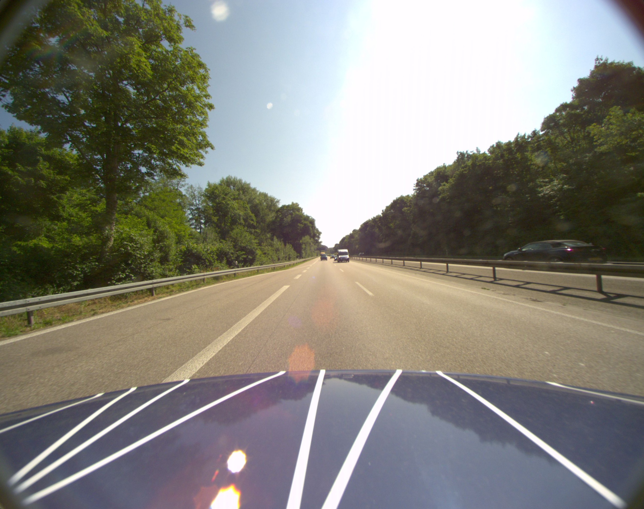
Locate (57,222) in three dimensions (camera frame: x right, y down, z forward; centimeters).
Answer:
(-2033, -260, 1731)

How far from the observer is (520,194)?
27.8 m

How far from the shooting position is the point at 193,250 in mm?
16075

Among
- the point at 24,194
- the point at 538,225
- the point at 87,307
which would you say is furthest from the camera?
the point at 538,225

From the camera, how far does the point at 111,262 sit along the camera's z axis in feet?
30.8

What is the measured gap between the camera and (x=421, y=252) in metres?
53.4

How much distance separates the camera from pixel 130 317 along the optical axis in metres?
6.86

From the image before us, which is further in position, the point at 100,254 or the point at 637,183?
the point at 637,183

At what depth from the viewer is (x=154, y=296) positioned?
1007 cm

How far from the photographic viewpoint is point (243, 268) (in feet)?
72.9

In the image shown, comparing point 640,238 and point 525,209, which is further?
point 525,209

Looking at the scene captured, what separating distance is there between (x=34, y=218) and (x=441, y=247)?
52995 millimetres

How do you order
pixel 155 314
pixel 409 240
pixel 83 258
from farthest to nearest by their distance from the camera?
pixel 409 240 > pixel 83 258 > pixel 155 314

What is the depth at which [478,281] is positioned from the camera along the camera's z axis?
36.0 ft

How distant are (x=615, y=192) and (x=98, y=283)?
114ft

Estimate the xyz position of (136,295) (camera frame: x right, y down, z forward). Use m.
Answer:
(-7.78, 1.58, 9.40)

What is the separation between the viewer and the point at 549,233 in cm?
2298

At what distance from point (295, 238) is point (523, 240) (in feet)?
145

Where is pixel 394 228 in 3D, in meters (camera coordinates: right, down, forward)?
(24.57, -9.83, 77.53)

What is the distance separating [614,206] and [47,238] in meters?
44.3

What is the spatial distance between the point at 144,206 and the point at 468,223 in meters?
50.8

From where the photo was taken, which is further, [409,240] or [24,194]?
[409,240]

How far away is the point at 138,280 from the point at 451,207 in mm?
44113
